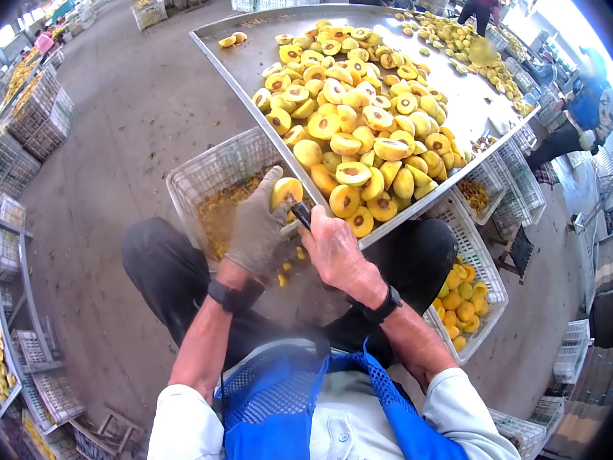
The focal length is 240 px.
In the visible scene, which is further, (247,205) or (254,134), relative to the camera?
(254,134)

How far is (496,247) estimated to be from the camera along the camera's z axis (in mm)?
994

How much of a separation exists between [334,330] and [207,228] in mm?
539

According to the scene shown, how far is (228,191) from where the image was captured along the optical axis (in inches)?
34.10

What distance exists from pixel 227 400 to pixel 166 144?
1.11 m

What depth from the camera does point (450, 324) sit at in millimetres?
657

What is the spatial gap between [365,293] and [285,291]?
55.0 centimetres

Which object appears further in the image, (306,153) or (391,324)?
(306,153)

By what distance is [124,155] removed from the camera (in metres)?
0.92

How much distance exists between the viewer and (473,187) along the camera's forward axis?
896mm

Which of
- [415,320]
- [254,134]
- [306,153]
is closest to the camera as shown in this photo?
[415,320]

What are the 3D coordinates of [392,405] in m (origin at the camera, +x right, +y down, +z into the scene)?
(0.100, 0.194, 0.196)

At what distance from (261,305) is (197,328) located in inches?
21.69

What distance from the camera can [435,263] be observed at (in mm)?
445

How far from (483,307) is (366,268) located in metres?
0.73

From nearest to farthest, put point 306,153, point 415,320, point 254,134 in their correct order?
point 415,320, point 306,153, point 254,134

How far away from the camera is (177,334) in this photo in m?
0.34

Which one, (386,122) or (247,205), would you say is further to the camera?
(386,122)

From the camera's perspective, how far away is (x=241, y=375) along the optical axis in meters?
0.36

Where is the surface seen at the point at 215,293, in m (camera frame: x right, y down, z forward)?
(-0.127, 0.090, 0.306)

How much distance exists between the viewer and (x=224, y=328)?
0.32 m

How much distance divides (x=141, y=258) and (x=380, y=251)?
0.49 m

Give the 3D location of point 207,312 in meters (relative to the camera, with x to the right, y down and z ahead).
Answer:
(-0.143, 0.119, 0.304)
